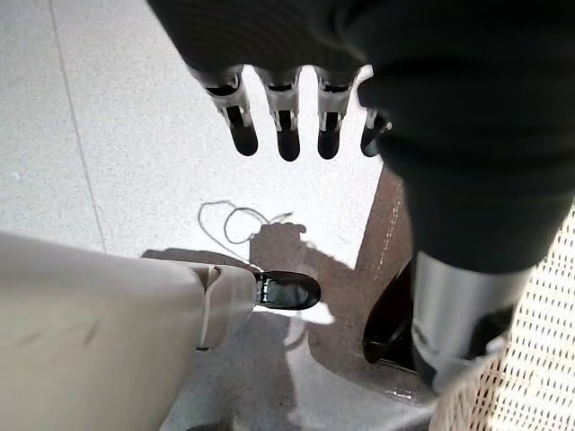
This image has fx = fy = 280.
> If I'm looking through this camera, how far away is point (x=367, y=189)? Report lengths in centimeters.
Roughly 59.5 centimeters
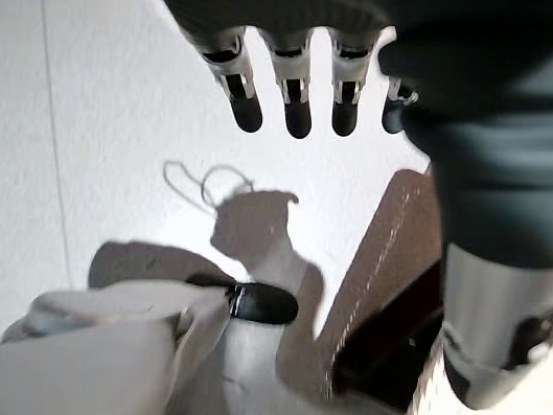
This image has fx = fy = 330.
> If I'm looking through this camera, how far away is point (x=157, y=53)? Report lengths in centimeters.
Roughly 61.5 centimeters
